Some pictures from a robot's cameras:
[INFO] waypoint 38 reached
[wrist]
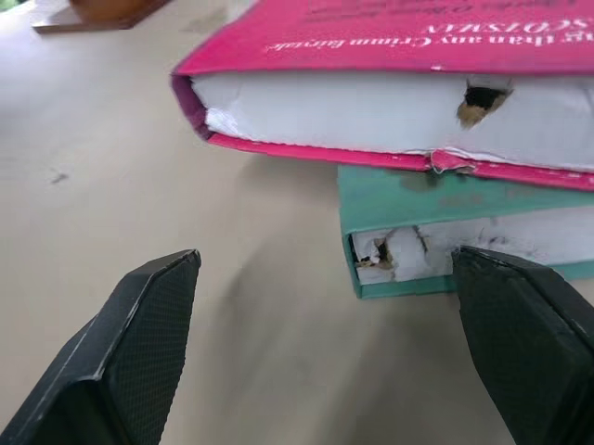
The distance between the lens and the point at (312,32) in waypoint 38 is 0.112 m.
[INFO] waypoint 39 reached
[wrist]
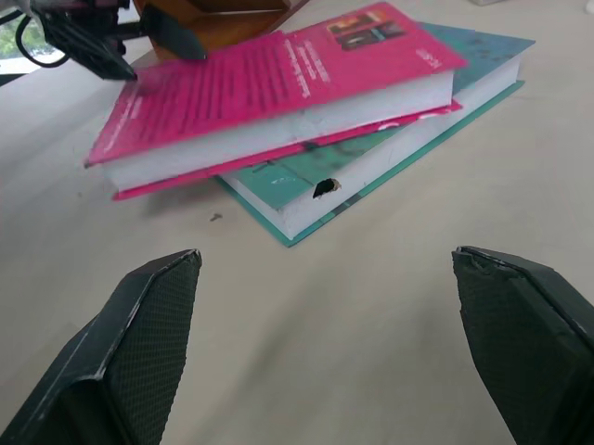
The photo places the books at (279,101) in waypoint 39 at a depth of 0.220 m.
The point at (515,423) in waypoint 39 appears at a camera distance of 0.070 m.
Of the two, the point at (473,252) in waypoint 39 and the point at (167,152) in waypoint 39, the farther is the point at (167,152) in waypoint 39.
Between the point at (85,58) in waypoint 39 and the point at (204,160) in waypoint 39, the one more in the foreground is the point at (204,160) in waypoint 39.
